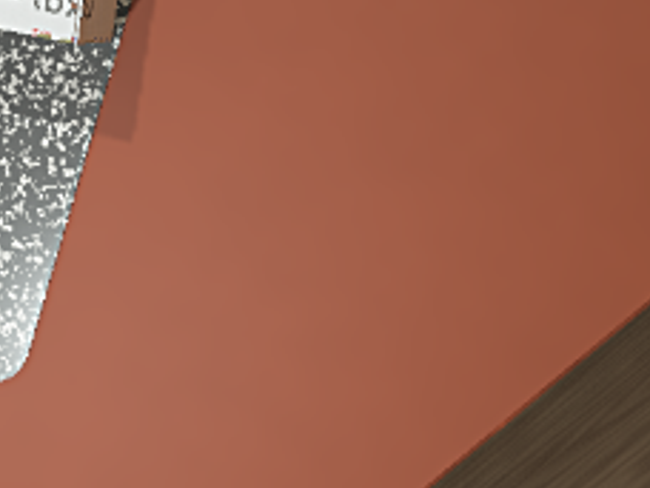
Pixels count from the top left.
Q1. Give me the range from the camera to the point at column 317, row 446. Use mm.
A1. 297mm.

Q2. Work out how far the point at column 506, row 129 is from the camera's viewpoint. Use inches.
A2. That's 10.5in.

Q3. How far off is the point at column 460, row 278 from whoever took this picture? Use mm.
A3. That's 279mm.

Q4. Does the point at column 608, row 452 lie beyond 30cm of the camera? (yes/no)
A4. yes

